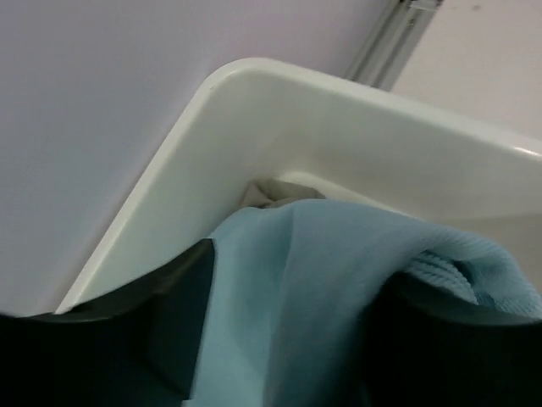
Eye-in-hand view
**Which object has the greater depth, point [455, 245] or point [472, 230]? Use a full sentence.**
When point [455, 245] and point [472, 230] are compared by camera distance, the farther is point [472, 230].

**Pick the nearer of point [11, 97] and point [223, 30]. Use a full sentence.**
Of point [11, 97] and point [223, 30], the shallower in depth is point [11, 97].

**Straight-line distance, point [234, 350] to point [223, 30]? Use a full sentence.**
The distance separating point [234, 350] and point [223, 30] is roughly 218mm.

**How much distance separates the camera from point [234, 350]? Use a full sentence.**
Seen from the camera, point [234, 350] lies at a depth of 195mm.

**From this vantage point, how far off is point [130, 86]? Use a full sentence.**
The z-distance from the camera to point [130, 86] is 198mm.

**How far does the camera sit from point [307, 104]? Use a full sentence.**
Point [307, 104] appears at a camera distance of 238mm.

